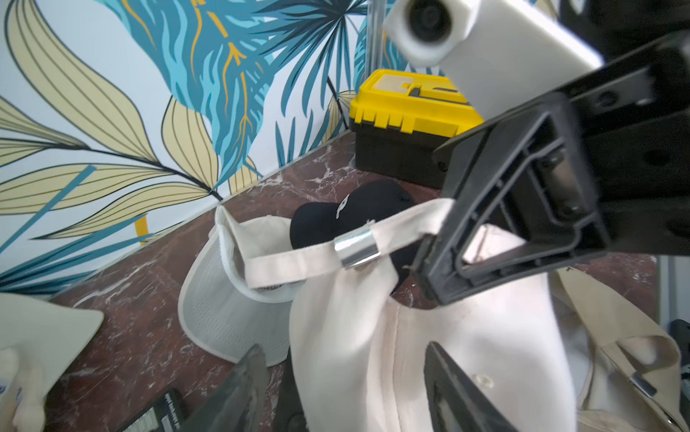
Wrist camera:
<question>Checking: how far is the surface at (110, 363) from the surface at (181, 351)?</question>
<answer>approximately 0.089 m</answer>
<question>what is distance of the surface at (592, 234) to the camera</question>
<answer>approximately 0.100 m</answer>
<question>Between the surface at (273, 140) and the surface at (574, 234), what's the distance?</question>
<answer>approximately 0.602 m</answer>
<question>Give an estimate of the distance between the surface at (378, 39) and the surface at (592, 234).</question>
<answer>approximately 0.741 m</answer>
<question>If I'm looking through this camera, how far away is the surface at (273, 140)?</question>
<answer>approximately 0.604 m</answer>
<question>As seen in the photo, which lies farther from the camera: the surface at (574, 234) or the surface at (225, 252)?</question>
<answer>the surface at (225, 252)</answer>
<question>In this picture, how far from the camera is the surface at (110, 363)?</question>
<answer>approximately 0.322 m</answer>
